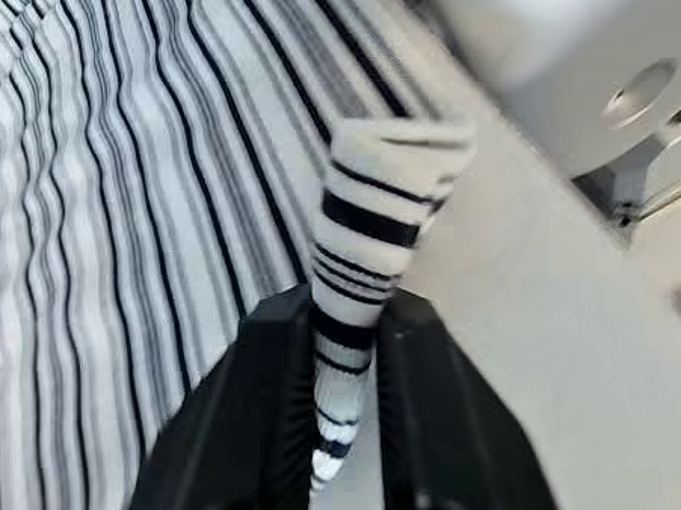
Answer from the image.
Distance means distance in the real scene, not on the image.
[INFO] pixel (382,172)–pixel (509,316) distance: 0.045 m
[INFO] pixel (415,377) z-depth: 0.064 m
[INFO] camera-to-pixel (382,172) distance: 0.077 m
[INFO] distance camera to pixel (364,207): 0.076 m
